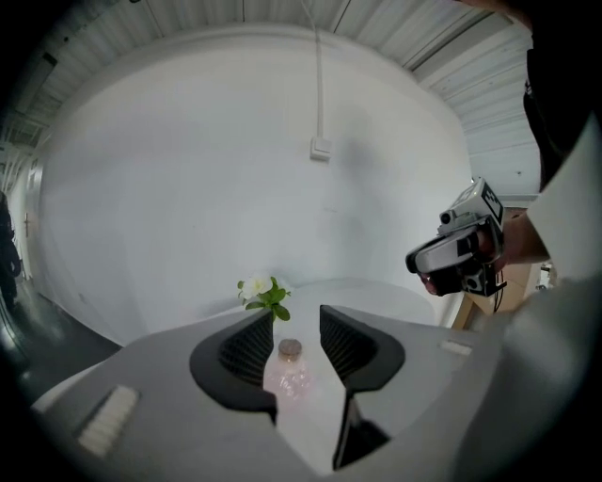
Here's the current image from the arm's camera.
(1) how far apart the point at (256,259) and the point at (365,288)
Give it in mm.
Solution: 487 mm
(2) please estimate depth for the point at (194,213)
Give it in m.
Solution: 0.505 m
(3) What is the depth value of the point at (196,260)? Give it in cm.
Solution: 52.7 cm
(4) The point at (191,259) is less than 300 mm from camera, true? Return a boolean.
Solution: false
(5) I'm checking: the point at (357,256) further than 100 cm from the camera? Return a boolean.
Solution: false
